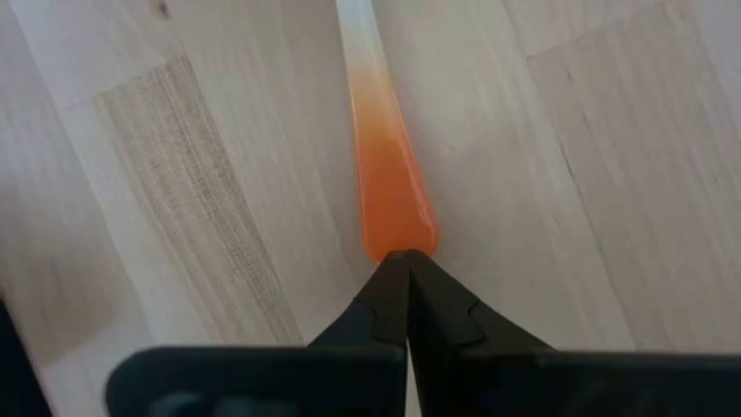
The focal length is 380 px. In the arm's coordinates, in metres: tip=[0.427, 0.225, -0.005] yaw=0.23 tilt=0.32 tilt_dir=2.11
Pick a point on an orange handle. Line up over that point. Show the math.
Orange handle: at (397, 236)
Going straight down, the gripper lands at: (406, 271)
Offset right in the picture ≈ -0.001 m
Offset up in the picture ≈ 0.012 m
Picture right, in the arm's axes = (cos(yaw), sin(yaw)) = (cos(0.23), sin(0.23)) = (0.974, 0.228)
Picture up, in the arm's axes = (-sin(yaw), cos(yaw)) = (-0.228, 0.974)
Move = offset right * picture right + offset up * picture up = -0.001 * (0.974, 0.228) + 0.012 * (-0.228, 0.974) = (-0.004, 0.011) m
Target = tip + move = (0.427, 0.225) + (-0.004, 0.011) = (0.423, 0.236) m
Distance to move = sqrt((-0.004)^2 + 0.011^2) = 0.012 m
Lined up before moving (within 0.02 m)? 0.012 < 0.02, so yes
